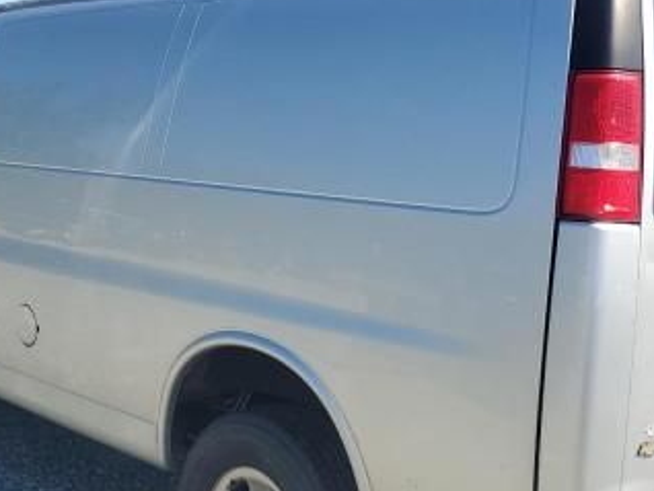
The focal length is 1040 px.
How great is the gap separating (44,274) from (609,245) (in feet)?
8.12

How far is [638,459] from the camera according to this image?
8.42ft

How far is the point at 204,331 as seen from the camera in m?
3.42

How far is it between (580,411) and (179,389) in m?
1.60

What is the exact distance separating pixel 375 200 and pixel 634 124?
742 mm

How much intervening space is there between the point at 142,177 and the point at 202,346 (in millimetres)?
685

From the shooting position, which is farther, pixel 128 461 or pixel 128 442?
pixel 128 461

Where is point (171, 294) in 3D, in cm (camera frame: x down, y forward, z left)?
(17, 356, 53)

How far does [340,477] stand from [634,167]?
129 centimetres

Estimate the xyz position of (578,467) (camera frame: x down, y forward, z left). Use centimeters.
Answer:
(53, 248, -61)

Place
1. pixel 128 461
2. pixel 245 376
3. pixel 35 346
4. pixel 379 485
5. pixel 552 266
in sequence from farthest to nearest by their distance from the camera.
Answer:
pixel 128 461
pixel 35 346
pixel 245 376
pixel 379 485
pixel 552 266

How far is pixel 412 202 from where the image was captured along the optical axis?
2.82 m

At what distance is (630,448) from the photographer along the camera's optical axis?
2.54 metres

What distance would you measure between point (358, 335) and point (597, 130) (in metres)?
0.89

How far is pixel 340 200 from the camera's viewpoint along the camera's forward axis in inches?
119

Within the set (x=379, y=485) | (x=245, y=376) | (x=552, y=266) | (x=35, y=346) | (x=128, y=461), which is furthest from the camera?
(x=128, y=461)

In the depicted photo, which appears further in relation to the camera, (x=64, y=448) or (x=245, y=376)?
(x=64, y=448)

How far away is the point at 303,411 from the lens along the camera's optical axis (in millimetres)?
3305

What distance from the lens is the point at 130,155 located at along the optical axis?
378cm

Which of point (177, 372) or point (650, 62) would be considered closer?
point (650, 62)

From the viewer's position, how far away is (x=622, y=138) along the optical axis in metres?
2.51

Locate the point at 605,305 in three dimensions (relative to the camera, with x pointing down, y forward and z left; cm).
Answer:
(14, 246, -66)

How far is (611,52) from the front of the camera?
2.53 metres
